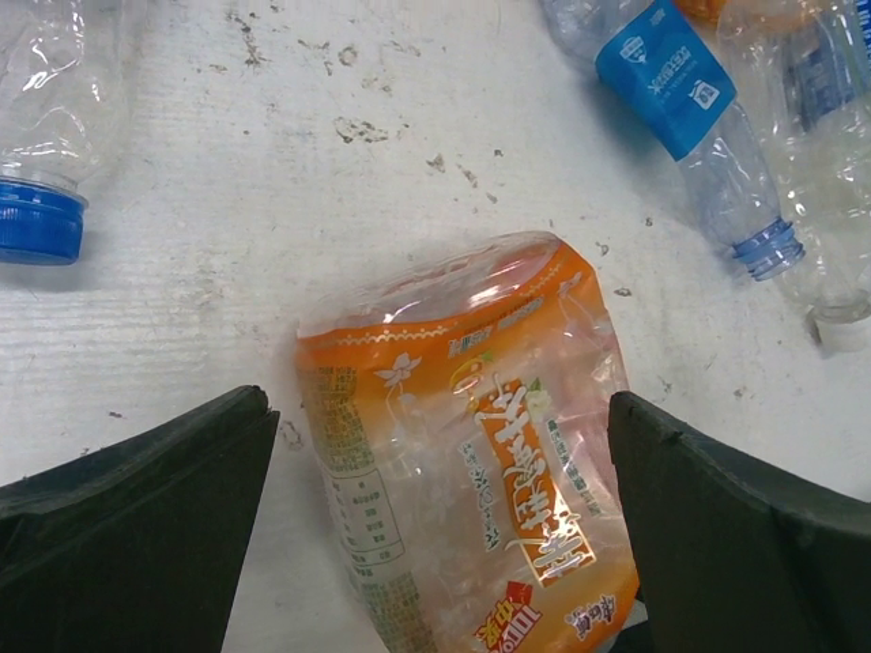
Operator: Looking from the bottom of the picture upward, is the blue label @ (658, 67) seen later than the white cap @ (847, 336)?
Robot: yes
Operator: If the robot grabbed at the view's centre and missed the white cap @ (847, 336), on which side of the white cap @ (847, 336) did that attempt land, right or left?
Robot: left
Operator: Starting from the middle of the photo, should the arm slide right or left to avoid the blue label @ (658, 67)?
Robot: left
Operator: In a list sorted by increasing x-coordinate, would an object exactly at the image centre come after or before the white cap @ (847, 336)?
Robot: before
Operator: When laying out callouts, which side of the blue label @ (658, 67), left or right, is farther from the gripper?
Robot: right
